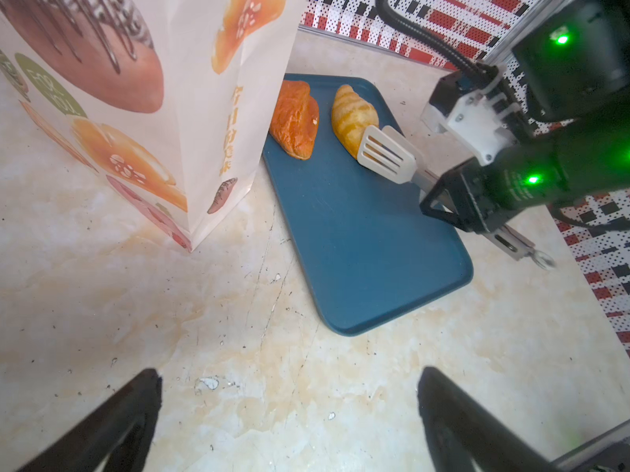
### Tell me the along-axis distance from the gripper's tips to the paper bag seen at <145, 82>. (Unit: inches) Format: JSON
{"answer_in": 2.6}

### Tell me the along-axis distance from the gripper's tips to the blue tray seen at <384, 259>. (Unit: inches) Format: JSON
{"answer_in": 9.6}

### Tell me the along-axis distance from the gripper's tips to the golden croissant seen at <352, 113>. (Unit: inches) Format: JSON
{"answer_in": 14.3}

